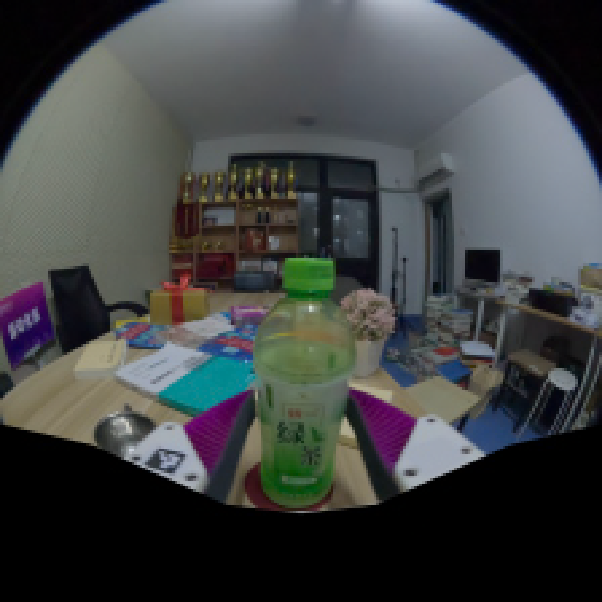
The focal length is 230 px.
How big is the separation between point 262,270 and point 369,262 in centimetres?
164.7

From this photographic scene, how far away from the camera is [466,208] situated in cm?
218.9

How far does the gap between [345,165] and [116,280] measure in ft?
11.409

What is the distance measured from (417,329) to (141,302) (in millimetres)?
3692

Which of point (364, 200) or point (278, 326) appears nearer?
point (278, 326)

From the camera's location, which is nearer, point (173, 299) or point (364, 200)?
point (173, 299)

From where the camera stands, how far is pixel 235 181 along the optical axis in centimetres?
292.1

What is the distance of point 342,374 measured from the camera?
11.3 centimetres

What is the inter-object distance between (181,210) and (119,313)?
171.1 cm

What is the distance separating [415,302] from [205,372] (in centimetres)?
389.3

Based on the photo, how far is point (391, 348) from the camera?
8.553 ft

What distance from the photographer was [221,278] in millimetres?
3046

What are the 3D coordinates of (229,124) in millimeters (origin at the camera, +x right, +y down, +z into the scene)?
(-1034, -2485, 2514)

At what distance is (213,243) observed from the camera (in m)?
3.002

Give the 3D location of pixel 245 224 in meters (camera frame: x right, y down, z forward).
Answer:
(-0.764, -1.016, 2.999)

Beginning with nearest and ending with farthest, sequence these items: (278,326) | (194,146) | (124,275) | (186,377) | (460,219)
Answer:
1. (278,326)
2. (186,377)
3. (124,275)
4. (460,219)
5. (194,146)

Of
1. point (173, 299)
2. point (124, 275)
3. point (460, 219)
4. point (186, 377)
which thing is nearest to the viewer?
point (186, 377)

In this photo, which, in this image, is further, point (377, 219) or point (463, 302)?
point (377, 219)

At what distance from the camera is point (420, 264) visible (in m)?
3.591

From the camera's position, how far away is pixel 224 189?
2962mm

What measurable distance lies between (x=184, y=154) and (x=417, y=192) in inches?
149.70

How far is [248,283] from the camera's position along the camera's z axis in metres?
2.358

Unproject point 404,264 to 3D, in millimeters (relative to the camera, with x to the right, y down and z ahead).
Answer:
(1463, -502, 3129)
